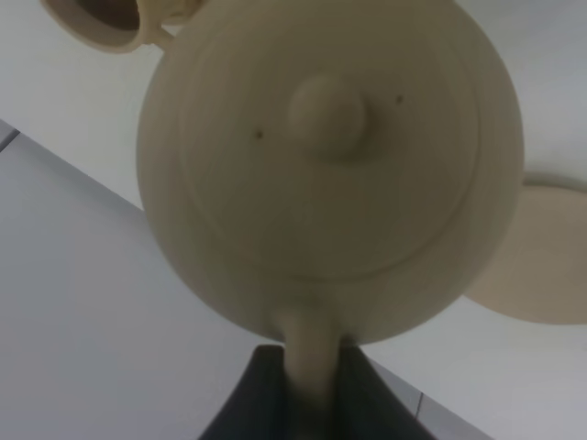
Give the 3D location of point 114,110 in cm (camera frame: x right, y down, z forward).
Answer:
(-10.4, -6.3, 32.9)

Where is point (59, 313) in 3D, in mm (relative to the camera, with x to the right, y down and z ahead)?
(-160, 65, 387)

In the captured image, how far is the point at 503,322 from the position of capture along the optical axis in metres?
0.324

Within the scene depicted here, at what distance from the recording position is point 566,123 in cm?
24.3

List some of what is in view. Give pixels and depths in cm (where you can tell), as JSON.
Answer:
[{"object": "brown teapot", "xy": [330, 165]}, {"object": "wide saucer", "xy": [541, 266], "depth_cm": 27.8}]

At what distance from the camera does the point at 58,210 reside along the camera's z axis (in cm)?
38.6

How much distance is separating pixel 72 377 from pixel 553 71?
34.8 cm

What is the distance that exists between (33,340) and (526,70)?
13.55 inches

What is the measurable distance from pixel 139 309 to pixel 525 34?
11.67 inches

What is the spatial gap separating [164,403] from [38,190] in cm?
17.4

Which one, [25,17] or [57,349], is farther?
[57,349]

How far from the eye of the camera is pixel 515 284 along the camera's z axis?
0.957ft

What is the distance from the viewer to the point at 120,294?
1.291 feet

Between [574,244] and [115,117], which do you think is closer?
[574,244]

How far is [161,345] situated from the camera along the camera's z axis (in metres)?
0.399

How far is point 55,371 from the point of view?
0.387 m

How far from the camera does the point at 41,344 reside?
0.385 metres
